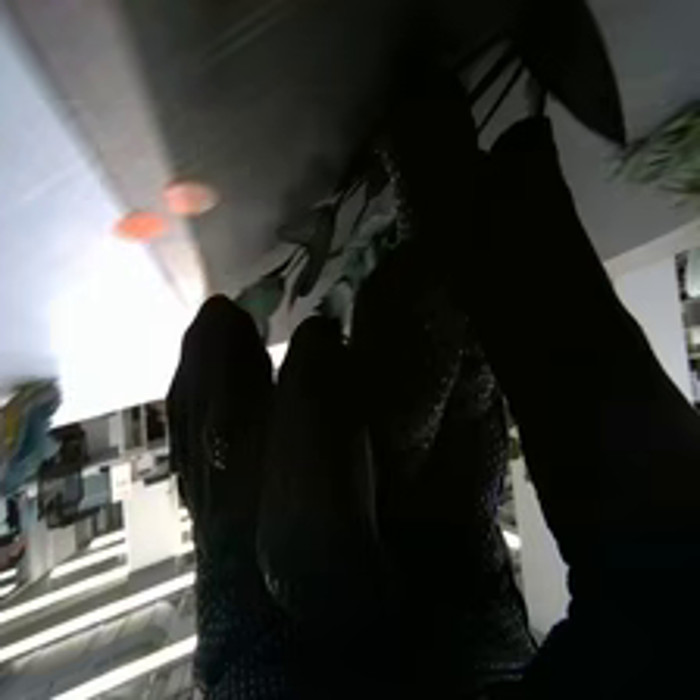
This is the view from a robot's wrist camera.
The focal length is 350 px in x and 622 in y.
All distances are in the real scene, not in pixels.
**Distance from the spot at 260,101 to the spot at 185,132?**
18 mm

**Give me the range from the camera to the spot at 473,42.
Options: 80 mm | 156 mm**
80 mm

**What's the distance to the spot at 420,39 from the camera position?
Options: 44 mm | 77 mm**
77 mm

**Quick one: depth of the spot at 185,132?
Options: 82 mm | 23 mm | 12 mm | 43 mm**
82 mm

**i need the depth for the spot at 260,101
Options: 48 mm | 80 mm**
80 mm

